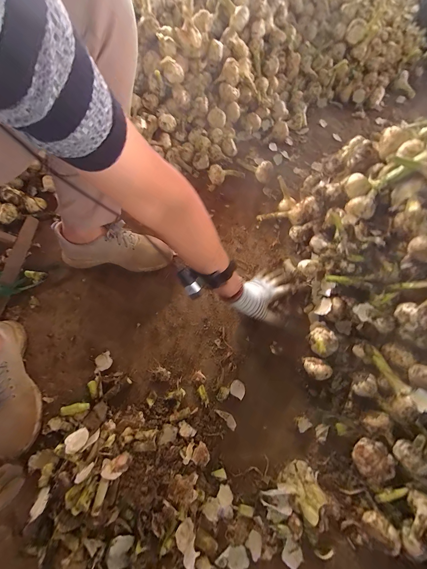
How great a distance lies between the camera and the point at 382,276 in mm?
437

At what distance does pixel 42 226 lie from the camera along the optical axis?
1.925 feet

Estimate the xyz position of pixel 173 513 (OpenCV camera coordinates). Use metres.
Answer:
(-0.061, 0.344, 0.338)

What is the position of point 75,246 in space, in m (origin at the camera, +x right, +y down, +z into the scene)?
(-0.305, -0.083, 0.497)

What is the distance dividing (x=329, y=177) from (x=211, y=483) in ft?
2.239

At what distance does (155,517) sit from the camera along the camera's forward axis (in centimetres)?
34.4

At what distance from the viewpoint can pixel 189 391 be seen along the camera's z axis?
1.496ft

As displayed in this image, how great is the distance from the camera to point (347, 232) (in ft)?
1.440

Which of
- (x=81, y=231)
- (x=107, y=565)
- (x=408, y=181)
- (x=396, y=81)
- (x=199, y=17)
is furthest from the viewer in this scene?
(x=396, y=81)

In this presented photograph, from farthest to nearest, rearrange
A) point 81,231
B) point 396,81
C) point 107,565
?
point 396,81 → point 81,231 → point 107,565

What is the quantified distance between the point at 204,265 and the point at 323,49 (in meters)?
1.034

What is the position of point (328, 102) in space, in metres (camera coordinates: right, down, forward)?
(0.427, -0.675, 0.836)

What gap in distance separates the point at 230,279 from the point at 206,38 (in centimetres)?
74.7

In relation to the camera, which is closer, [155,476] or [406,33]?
[155,476]

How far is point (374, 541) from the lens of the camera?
351 mm

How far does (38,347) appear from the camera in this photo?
482 mm

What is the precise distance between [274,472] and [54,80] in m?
0.577

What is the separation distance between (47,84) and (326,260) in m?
0.534

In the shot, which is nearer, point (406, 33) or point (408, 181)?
point (408, 181)

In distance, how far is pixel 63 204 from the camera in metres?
0.423

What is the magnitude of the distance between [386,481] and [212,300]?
1.454 ft

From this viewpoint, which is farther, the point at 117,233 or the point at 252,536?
the point at 117,233

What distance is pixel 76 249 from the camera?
0.502 m
